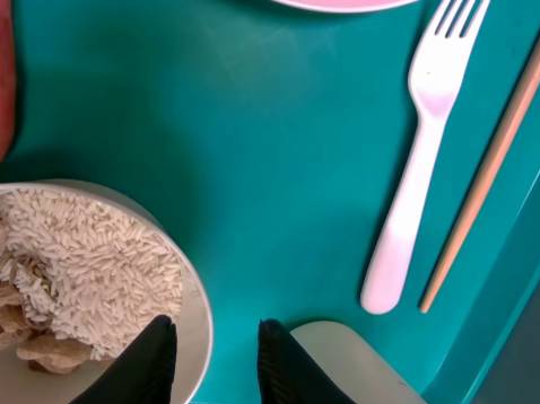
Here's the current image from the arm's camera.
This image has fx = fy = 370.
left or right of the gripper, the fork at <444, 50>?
right

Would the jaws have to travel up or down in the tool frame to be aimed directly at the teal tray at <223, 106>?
up

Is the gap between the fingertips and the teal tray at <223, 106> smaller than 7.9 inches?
yes

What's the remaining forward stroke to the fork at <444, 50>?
9.5 centimeters

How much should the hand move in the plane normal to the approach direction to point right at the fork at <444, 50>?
9.6 centimeters to the right, 6.3 centimeters up

